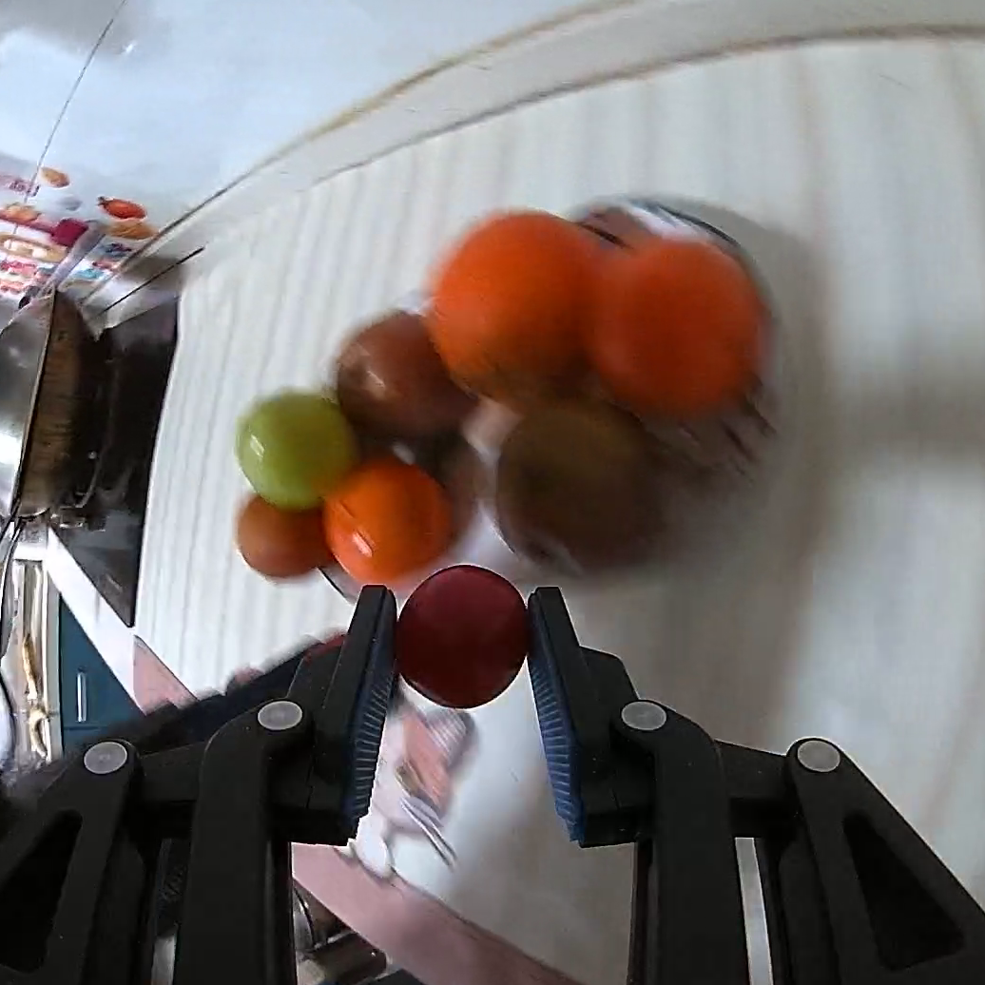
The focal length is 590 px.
Which side of the green apple, right or left in the camera view, faces away from the metal wok?

Right.

Counting the orange seen at [388, 517] and the metal wok, how many lie further left in the image than the metal wok: none or one?

None.

With the origin at the green apple and x increasing to the right in the image, is the small dark red fruit seen at [461, 636]'s x coordinate negative or positive?

Positive.

Suppose the orange seen at [388, 517] were placed in the metal wok's spot. Would it appear smaller in the camera image than it does now?

Yes.

